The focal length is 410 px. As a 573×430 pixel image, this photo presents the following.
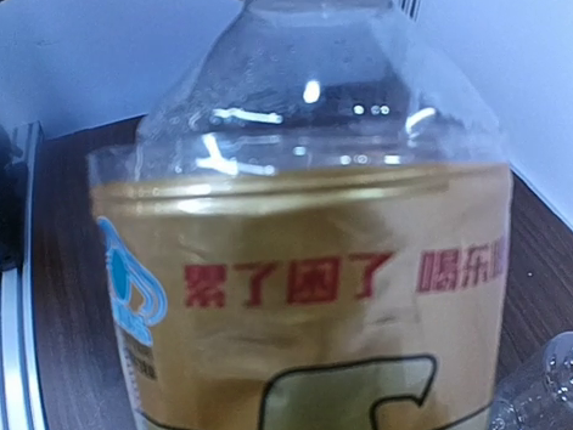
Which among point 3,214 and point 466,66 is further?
point 466,66

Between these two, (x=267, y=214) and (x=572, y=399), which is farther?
(x=572, y=399)

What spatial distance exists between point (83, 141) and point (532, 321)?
68.0 centimetres

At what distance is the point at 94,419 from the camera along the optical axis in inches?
12.59

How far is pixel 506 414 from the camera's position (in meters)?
0.27

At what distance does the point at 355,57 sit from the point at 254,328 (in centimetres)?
4.3

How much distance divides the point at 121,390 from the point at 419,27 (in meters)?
0.80

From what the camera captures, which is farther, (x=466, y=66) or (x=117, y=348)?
(x=466, y=66)

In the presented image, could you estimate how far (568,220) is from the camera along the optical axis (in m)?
0.53

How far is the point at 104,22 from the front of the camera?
55.3 centimetres

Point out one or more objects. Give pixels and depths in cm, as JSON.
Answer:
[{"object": "amber bottle", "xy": [304, 304], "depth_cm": 4.9}]

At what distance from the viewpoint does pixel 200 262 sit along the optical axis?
5.0 centimetres

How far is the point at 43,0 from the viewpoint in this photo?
1.607ft

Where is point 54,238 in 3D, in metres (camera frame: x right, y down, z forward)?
(-0.291, 0.028, 0.461)

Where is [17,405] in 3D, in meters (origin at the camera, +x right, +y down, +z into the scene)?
(-0.265, 0.181, 0.314)

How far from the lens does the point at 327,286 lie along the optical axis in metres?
0.05

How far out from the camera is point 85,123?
65.7 centimetres

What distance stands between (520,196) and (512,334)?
251 mm
